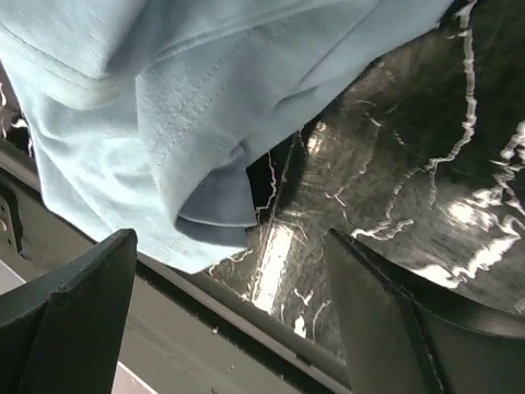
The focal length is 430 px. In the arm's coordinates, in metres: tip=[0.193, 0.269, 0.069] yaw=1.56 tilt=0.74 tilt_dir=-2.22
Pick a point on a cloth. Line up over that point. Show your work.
Cloth: pixel (167, 47)
Going straight down, the gripper lands at: (306, 180)
Error right in the image ≈ -0.022 m
Error up in the image ≈ 0.063 m
Image right, in the arm's axes = (cos(yaw), sin(yaw)) = (cos(1.56), sin(1.56)) = (0.011, 1.000)
Image up, in the arm's axes = (-sin(yaw), cos(yaw)) = (-1.000, 0.011)
Move = error right × image right + error up × image up = -0.022 × (0.011, 1.000) + 0.063 × (-1.000, 0.011) = (-0.063, -0.021) m
Goal = tip + move = (0.193, 0.269) + (-0.063, -0.021) = (0.130, 0.248) m
Distance to move = √((-0.063)² + (-0.021)²) = 0.066 m
Lined up to begin with (within 0.02 m)? 0.066 ≥ 0.02, so no
